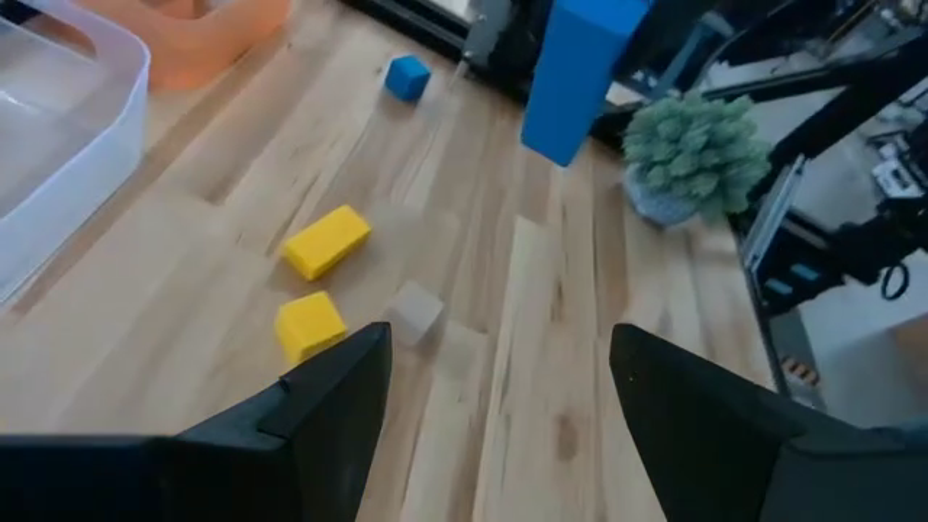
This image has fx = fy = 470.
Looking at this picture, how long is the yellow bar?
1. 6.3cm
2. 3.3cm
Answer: 1
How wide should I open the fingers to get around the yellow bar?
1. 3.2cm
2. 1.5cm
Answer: 1
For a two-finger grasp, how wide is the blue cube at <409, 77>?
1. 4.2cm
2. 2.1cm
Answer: 1
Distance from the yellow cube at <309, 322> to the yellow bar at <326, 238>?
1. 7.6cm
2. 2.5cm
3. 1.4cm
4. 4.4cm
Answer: 1
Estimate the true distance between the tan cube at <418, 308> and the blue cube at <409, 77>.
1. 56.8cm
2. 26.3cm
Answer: 2
